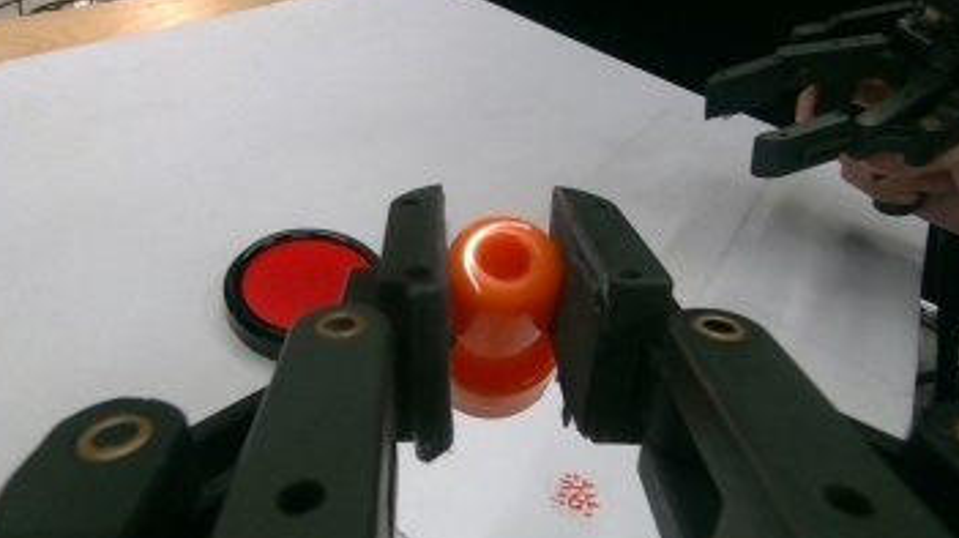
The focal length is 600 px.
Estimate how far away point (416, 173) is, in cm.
33.7
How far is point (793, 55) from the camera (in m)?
0.306
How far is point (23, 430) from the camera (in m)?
0.189
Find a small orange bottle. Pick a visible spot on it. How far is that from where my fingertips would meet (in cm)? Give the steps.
Where the fingertips would meet: pixel (482, 269), depth ≈ 10.8 cm
Small orange bottle: pixel (501, 255), depth ≈ 9.7 cm
Forward = object depth - fingertip depth = 9.7 - 10.8 = -1.1 cm
Right of the fingertips ≈ 0.3 cm
Down from the fingertips ≈ -0.2 cm
Total distance = sqrt(forward^2 + right^2 + down^2) = sqrt((-1.1)^2 + 0.3^2 + (-0.2)^2) = 1.2 cm
